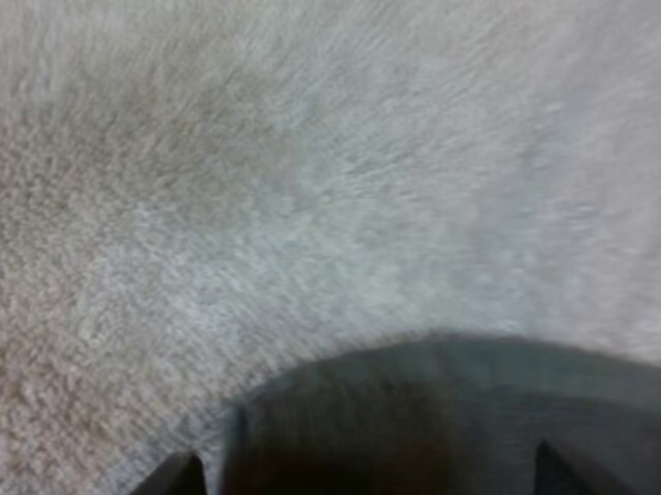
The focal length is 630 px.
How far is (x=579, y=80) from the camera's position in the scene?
0.18 m

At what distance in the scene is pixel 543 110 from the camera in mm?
170

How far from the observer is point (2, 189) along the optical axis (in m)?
0.13

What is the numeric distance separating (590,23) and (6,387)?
17.5 cm

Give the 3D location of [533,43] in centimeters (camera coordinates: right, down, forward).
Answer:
(5.2, -5.9, 17.4)

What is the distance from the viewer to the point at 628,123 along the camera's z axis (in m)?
0.18

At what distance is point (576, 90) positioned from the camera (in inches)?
6.88

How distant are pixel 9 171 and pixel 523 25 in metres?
0.13

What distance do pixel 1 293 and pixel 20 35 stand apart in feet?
0.18

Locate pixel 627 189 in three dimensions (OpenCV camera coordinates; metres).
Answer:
(0.078, -0.019, 0.174)

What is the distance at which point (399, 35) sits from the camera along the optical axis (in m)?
0.16

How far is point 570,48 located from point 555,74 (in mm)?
10

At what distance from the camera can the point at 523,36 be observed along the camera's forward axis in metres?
0.17

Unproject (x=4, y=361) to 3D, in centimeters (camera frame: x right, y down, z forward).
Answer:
(-6.6, 2.0, 12.3)

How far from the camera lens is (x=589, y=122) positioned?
17.3 cm

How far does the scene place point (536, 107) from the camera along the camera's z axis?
6.69 inches
